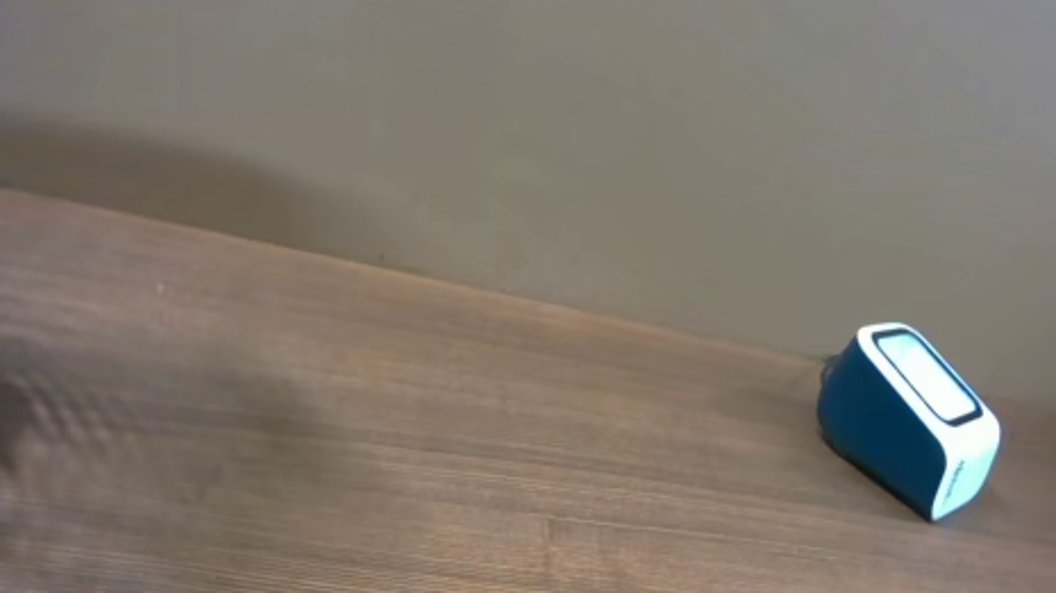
How wide should I open the fingers to get around the white barcode scanner at 909,426? Round it. Roughly 13 cm
The white barcode scanner at 909,426 is how far from the camera? Round it. Roughly 48 cm
